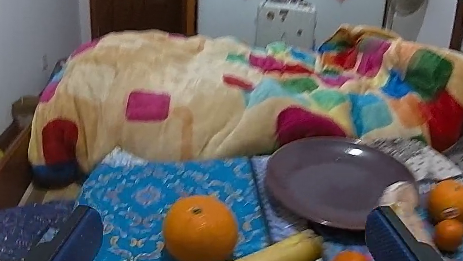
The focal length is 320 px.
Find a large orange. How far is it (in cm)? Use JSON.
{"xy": [201, 232], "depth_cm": 24.7}
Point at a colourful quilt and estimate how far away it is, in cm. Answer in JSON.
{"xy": [259, 95], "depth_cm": 66.5}
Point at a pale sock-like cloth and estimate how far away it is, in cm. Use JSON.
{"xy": [401, 193], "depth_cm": 27.9}
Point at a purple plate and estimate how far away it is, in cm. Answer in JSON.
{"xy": [336, 180], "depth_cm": 38.2}
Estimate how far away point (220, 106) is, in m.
0.658
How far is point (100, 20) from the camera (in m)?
2.564
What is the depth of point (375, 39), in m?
1.021
